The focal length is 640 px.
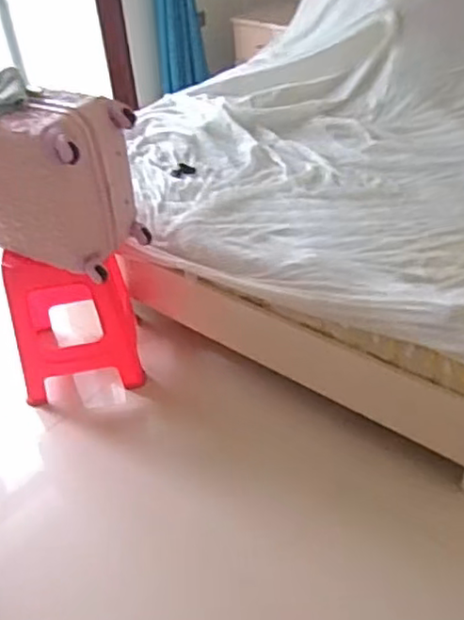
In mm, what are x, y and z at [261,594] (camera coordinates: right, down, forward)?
(106, 1043, 2286)

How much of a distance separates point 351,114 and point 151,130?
2.384 feet

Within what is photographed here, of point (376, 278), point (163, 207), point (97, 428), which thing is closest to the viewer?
point (376, 278)

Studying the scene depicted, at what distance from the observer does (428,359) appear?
1.470 meters

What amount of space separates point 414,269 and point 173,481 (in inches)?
51.76

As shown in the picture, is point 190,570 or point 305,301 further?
point 190,570

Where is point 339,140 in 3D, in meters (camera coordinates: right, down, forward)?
(0.363, -0.573, 2.219)

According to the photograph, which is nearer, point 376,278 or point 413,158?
point 376,278

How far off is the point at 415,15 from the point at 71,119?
158.3cm

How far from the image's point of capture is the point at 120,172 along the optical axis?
1661 millimetres

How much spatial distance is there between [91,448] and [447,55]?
6.599 ft

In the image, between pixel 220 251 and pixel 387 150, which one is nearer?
pixel 220 251

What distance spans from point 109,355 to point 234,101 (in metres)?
1.169

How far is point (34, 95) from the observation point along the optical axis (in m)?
1.610

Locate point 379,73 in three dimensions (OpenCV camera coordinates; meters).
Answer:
(0.550, -0.883, 2.460)

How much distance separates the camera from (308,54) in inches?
102.52

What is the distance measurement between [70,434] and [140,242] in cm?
98.5

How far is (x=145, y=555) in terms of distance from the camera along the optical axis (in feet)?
7.943

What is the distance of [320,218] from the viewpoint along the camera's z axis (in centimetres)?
186.3

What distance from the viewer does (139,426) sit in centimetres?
239.2

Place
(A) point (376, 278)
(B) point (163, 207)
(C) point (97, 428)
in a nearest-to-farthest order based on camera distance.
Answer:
1. (A) point (376, 278)
2. (B) point (163, 207)
3. (C) point (97, 428)

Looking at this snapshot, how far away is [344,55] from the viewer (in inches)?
100.09

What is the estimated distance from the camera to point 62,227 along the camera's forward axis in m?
1.633
